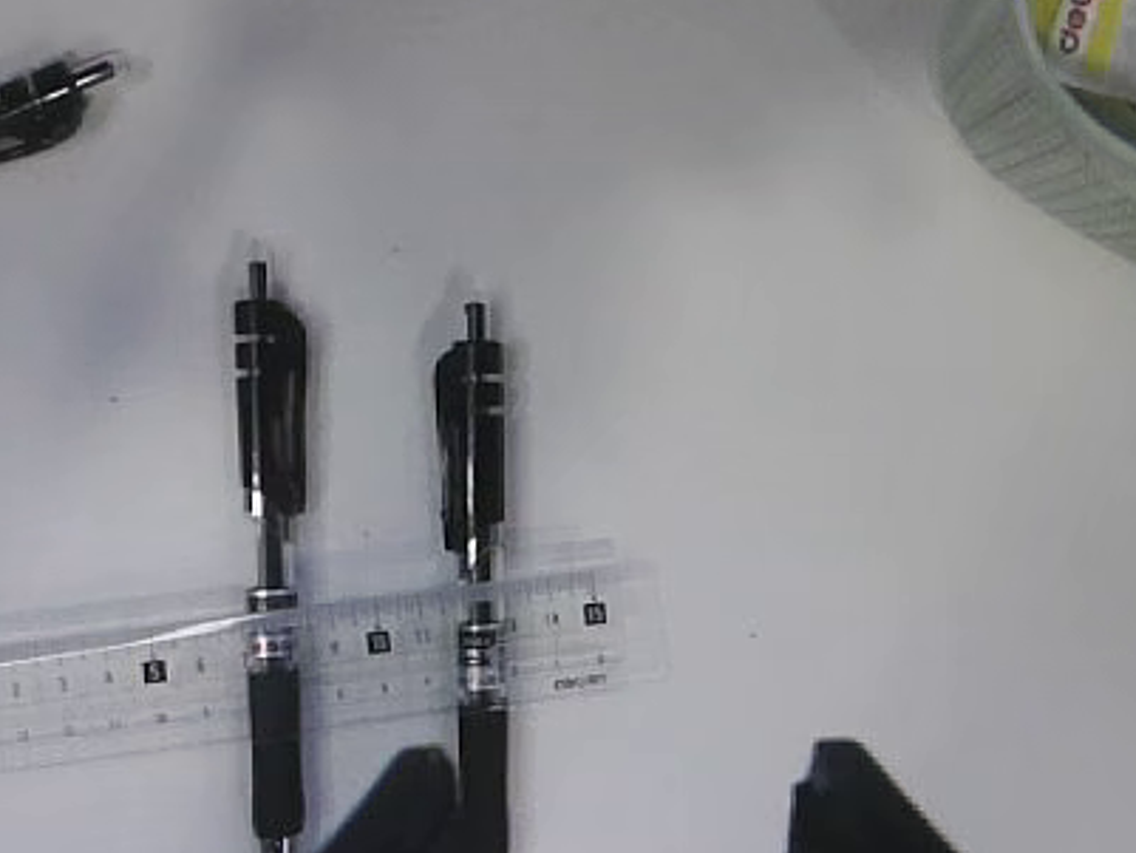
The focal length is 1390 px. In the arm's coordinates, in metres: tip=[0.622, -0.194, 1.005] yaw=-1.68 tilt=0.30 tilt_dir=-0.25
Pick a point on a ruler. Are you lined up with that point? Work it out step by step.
Ruler: pixel (15, 695)
Spot straight below the gripper: (566, 482)
Error right in the picture ≈ -0.126 m
Error up in the picture ≈ -0.047 m
Picture right, in the arm's axes = (cos(yaw), sin(yaw)) = (cos(-1.68), sin(-1.68)) = (-0.109, -0.994)
Picture up, in the arm's axes = (-sin(yaw), cos(yaw)) = (0.994, -0.109)
Move = error right × picture right + error up × picture up = -0.126 × (-0.109, -0.994) + (-0.047) × (0.994, -0.109) = (-0.033, 0.130) m
New position = tip + move = (0.622, -0.194) + (-0.033, 0.130) = (0.589, -0.064) m
Distance to move = √((-0.033)² + 0.130²) = 0.134 m
Lined up (within 0.02 m)? 0.134 ≥ 0.02, so no
